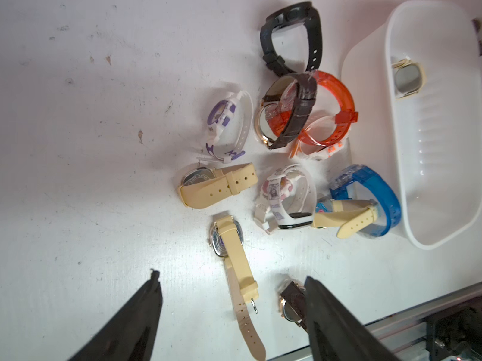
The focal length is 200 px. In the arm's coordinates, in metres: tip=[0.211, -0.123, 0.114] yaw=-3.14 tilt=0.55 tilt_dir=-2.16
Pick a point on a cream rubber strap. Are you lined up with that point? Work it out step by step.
Cream rubber strap: pixel (235, 178)
Going straight down, the gripper lands at: (194, 230)
Gap right in the image ≈ 0.021 m
Gap up in the image ≈ 0.049 m
Image right, in the arm's axes = (cos(yaw), sin(yaw)) = (cos(-3.14), sin(-3.14)) = (-1.000, -0.002)
Image up, in the arm's axes = (-sin(yaw), cos(yaw)) = (0.002, -1.000)
Move = gap right × image right + gap up × image up = 0.021 × (-1.000, -0.002) + 0.049 × (0.002, -1.000) = (-0.021, -0.049) m
Goal = tip + move = (0.211, -0.123) + (-0.021, -0.049) = (0.190, -0.172) m
Distance to move = √((-0.021)² + (-0.049)²) = 0.053 m
Lined up (within 0.02 m)? 0.053 ≥ 0.02, so no
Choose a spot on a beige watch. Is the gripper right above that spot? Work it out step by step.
Beige watch: pixel (227, 239)
Going straight down, the gripper lands at: (194, 230)
Gap right in the image ≈ 0.028 m
Gap up in the image ≈ -0.006 m
Image right, in the arm's axes = (cos(yaw), sin(yaw)) = (cos(-3.14), sin(-3.14)) = (-1.000, -0.002)
Image up, in the arm's axes = (-sin(yaw), cos(yaw)) = (0.002, -1.000)
Move = gap right × image right + gap up × image up = 0.028 × (-1.000, -0.002) + (-0.006) × (0.002, -1.000) = (-0.028, 0.006) m
Goal = tip + move = (0.211, -0.123) + (-0.028, 0.006) = (0.183, -0.117) m
Distance to move = √((-0.028)² + 0.006²) = 0.029 m
Lined up (within 0.02 m)? 0.029 ≥ 0.02, so no
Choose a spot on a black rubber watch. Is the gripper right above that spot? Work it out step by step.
Black rubber watch: pixel (299, 13)
Going straight down, the gripper lands at: (194, 230)
Gap right in the image ≈ 0.089 m
Gap up in the image ≈ 0.190 m
Image right, in the arm's axes = (cos(yaw), sin(yaw)) = (cos(-3.14), sin(-3.14)) = (-1.000, -0.002)
Image up, in the arm's axes = (-sin(yaw), cos(yaw)) = (0.002, -1.000)
Move = gap right × image right + gap up × image up = 0.089 × (-1.000, -0.002) + 0.190 × (0.002, -1.000) = (-0.089, -0.190) m
Goal = tip + move = (0.211, -0.123) + (-0.089, -0.190) = (0.122, -0.313) m
Distance to move = √((-0.089)² + (-0.190)²) = 0.210 m
Lined up (within 0.02 m)? 0.210 ≥ 0.02, so no
